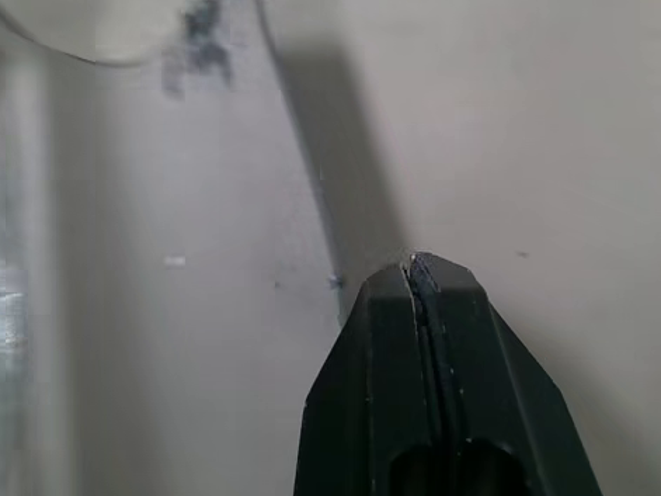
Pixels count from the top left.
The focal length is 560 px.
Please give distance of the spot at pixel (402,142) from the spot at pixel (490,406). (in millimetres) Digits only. 83
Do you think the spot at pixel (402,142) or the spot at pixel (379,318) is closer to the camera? spot at pixel (379,318)
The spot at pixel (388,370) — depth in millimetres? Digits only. 65
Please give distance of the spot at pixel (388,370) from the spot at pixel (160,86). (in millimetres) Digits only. 103
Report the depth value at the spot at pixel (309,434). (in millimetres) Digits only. 62
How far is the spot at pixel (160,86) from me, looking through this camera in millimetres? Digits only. 138
